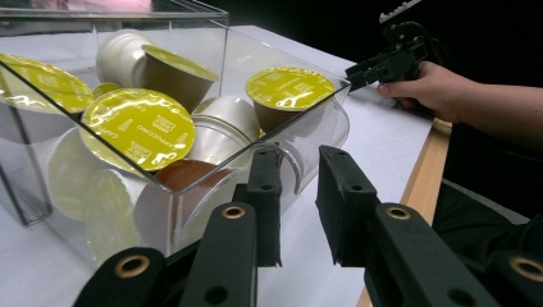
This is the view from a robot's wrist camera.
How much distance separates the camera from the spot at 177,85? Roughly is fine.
In this image, the depth of the spot at 177,85 is roughly 7 in.

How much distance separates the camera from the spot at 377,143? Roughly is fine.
In this image, the depth of the spot at 377,143 is roughly 13 in.

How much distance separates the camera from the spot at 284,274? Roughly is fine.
In this image, the depth of the spot at 284,274 is roughly 7 in.

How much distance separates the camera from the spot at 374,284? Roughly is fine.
In this image, the depth of the spot at 374,284 is roughly 3 in.

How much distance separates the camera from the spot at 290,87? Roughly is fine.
In this image, the depth of the spot at 290,87 is roughly 7 in.

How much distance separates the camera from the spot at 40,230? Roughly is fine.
In this image, the depth of the spot at 40,230 is roughly 6 in.

